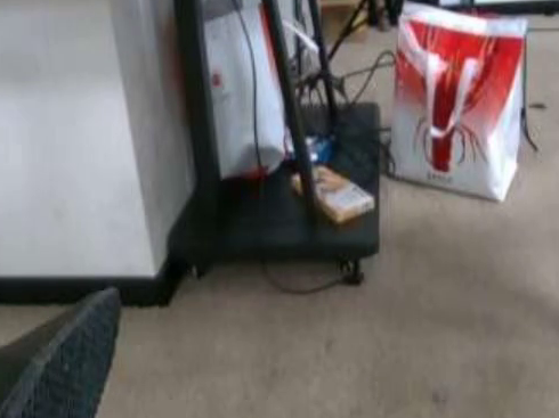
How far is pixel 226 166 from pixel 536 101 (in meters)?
1.100

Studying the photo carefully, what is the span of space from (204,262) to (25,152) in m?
0.365

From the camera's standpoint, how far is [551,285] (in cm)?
99.7

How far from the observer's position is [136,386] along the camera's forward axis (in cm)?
88.8

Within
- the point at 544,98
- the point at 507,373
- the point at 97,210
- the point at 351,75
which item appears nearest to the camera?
the point at 507,373

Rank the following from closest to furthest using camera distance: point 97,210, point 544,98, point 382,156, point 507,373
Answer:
point 507,373
point 97,210
point 382,156
point 544,98

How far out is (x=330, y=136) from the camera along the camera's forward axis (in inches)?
53.69

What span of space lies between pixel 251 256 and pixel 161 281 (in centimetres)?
17.3

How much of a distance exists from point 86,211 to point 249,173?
36.2 centimetres

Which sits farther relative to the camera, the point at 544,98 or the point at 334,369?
the point at 544,98

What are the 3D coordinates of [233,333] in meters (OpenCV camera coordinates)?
(-0.082, 0.168, 0.975)

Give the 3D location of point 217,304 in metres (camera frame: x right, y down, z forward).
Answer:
(-0.117, 0.139, 1.040)

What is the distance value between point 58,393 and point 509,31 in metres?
1.235

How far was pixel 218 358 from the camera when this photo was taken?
92.4cm

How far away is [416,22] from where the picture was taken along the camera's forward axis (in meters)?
1.284

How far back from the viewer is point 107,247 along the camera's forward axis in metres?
1.039

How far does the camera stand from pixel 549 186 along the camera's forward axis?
1300mm

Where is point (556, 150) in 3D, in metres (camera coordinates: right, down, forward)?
(0.726, -0.112, 1.443)

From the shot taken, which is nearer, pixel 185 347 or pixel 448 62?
pixel 185 347

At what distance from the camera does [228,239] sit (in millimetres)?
1072

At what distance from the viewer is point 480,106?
1199 mm

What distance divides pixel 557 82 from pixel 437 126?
2.853ft

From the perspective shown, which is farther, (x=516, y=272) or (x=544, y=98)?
(x=544, y=98)
